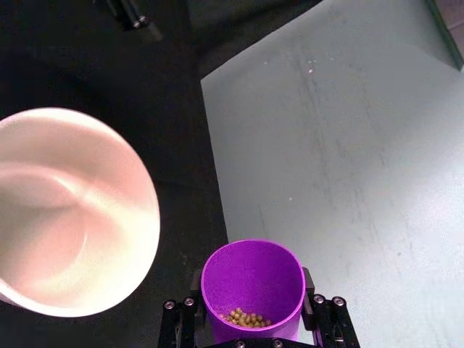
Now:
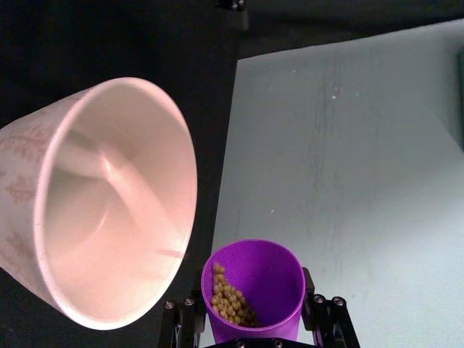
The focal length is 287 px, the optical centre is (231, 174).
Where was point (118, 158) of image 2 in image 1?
[82, 185]
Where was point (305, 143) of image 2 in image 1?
[299, 123]
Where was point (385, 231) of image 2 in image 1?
[407, 179]
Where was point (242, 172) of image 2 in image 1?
[251, 172]
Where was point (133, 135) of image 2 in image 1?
[83, 161]
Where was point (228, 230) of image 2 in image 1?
[256, 231]
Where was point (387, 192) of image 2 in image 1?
[395, 140]
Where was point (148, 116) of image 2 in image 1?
[83, 139]
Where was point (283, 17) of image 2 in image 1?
[236, 17]
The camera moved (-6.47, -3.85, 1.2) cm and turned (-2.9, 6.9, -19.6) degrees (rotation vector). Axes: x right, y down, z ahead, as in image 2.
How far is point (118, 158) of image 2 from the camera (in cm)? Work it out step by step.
Same point in image 1: (82, 185)
Lens distortion: small
Without the rotation = (82, 185) rotated by (2.9, -6.9, 19.6) degrees = (43, 110)
Shift in x = 43 - 118 = -75 px
Pixels from centre = 43 - 231 = -188 px
Depth = (focal length * move right - pixels from centre * move ahead) / shift = (287 * (-6.47) - (-188) * 1.2) / (-75) = (-1856.89 - (-225.6)) / (-75) = -1631.29 / (-75) = 21.8 cm
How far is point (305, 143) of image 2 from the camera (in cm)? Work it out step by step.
Same point in image 1: (299, 123)
Lens distortion: small
Without the rotation = (299, 123) rotated by (2.9, -6.9, 19.6) degrees = (280, 129)
Shift in x = 280 - 305 = -25 px
Pixels from centre = 280 - 231 = 49 px
Depth = (focal length * move right - pixels from centre * move ahead) / shift = (287 * (-6.47) - 49 * 1.2) / (-25) = (-1856.89 - 58.8) / (-25) = -1915.69 / (-25) = 76.6 cm
